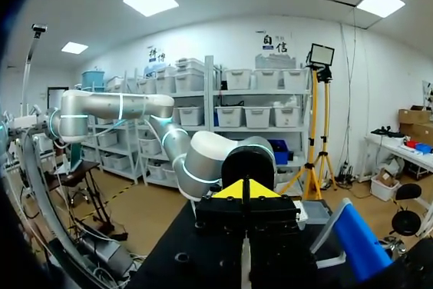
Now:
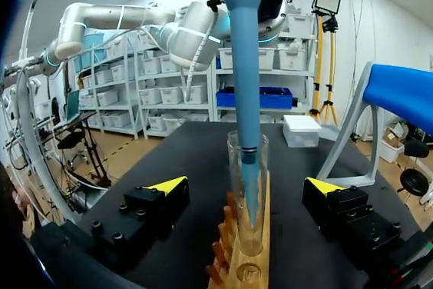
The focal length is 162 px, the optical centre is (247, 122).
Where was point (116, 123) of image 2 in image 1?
[115, 165]
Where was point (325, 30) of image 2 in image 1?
[319, 80]
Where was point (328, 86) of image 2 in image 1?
[323, 137]
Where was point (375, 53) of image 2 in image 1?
[368, 93]
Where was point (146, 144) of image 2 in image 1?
[146, 191]
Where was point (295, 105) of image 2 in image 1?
[291, 159]
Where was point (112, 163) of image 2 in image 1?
[115, 209]
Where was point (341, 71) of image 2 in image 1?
[335, 118]
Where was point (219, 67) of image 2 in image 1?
[216, 124]
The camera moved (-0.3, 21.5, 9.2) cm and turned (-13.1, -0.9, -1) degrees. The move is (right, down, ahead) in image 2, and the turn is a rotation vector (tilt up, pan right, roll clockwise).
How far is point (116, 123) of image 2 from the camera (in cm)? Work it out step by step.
In image 1: (115, 165)
Lens distortion: too large to triangulate
Estimated depth ≈ 223.0 cm
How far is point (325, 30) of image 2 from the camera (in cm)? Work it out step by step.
In image 1: (319, 80)
Lens distortion: too large to triangulate
Estimated depth ≈ 161.4 cm
